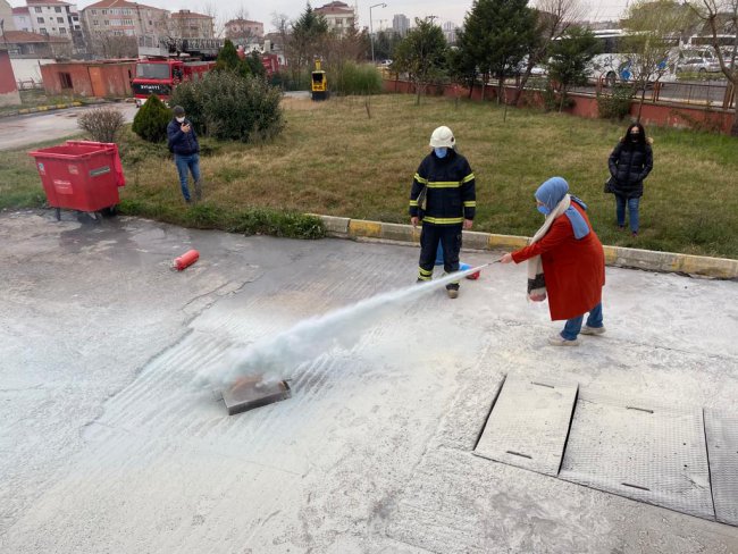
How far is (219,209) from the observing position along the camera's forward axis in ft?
28.1

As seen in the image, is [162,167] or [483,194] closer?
[483,194]

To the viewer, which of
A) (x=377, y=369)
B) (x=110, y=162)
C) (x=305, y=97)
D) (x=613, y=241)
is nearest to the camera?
(x=377, y=369)

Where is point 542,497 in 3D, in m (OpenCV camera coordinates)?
(1.05, 1.34, 3.25)

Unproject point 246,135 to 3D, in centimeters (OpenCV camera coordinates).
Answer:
(-338, -391, 1485)

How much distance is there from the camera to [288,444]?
12.2 ft

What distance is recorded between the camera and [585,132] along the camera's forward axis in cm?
1562

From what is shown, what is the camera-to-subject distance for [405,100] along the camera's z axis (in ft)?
85.3

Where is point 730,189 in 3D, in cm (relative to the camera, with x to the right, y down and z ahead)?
(632, -154, 938)

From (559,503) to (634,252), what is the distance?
4.27m

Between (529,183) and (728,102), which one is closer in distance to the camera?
(529,183)

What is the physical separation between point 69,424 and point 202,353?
1.21 metres

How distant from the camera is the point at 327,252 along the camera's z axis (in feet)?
24.3

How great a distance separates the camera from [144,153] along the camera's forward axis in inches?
504

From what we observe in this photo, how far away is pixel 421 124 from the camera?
698 inches

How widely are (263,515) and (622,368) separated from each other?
3.12 meters

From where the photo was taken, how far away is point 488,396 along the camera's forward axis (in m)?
4.19

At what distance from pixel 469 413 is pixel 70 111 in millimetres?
27296

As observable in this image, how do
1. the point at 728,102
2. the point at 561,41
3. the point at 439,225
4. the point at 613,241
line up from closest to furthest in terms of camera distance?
1. the point at 439,225
2. the point at 613,241
3. the point at 728,102
4. the point at 561,41

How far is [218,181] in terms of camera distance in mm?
10664

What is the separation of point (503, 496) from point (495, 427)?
628 millimetres

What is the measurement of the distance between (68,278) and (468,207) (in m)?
4.89

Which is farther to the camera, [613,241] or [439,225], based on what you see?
[613,241]
